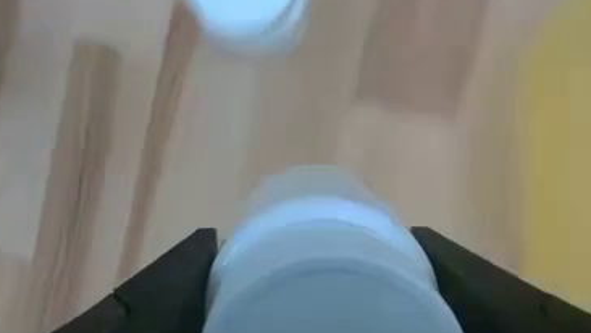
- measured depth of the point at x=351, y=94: 234 mm
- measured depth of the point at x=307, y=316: 64 mm
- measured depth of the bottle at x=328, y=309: 64 mm
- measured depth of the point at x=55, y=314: 252 mm
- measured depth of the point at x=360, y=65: 232 mm
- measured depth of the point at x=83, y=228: 247 mm
